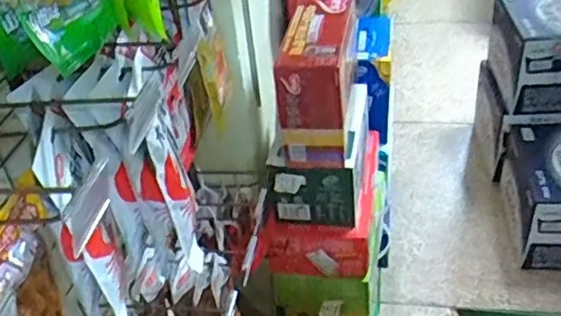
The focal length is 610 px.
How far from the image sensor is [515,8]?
1968mm

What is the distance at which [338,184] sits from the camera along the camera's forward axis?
1.120m

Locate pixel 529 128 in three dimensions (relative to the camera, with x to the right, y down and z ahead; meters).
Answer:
(0.853, -0.102, 2.099)

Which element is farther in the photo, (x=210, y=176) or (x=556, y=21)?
(x=556, y=21)

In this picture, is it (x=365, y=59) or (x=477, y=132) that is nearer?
(x=365, y=59)

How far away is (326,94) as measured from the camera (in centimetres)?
98.9

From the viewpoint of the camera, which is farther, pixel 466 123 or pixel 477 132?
pixel 466 123

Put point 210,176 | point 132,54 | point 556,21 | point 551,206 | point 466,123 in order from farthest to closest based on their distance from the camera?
point 466,123, point 556,21, point 551,206, point 210,176, point 132,54

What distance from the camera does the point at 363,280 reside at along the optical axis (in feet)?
4.024

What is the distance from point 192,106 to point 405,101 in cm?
201.7

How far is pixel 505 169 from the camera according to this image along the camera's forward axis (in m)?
2.131

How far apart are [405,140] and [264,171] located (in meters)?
1.475

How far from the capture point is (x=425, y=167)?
2328mm

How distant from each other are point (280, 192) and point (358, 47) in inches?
17.44

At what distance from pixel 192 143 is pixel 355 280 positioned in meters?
0.514

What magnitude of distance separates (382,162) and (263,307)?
454mm

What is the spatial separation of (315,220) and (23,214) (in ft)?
2.334

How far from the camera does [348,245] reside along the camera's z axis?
1177mm

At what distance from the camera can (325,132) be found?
1.037 m

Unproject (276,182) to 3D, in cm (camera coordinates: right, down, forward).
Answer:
(-0.7, 4.6, 112.0)

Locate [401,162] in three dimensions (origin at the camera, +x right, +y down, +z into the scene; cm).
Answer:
(45.4, 1.9, 229.7)

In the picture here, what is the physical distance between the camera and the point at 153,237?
71.6cm

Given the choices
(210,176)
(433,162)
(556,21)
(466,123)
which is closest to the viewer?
(210,176)
